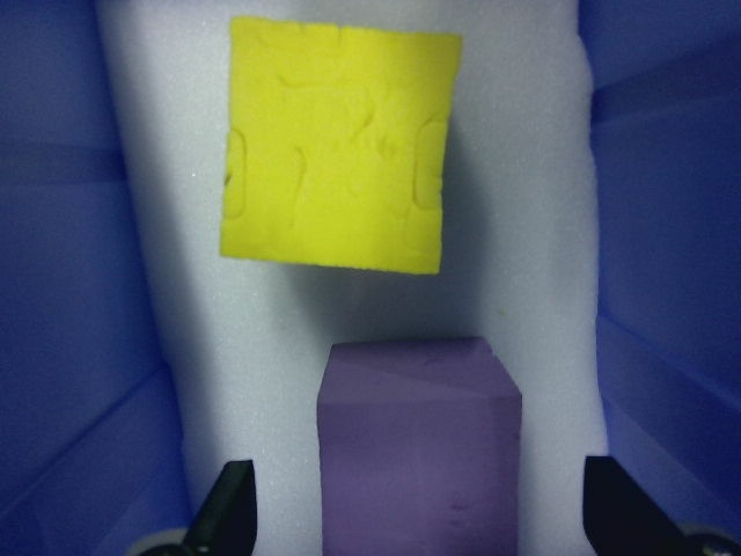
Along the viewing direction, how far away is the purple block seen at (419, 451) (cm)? 14.9 cm.
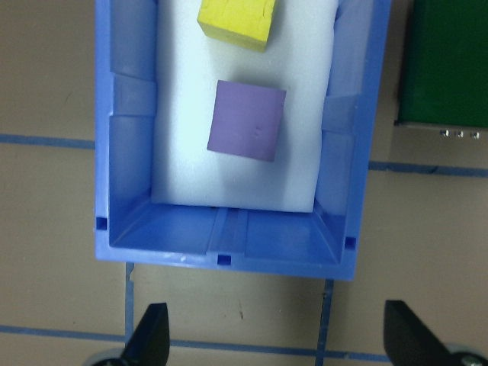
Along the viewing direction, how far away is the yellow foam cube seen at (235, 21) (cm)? 27.8 cm.
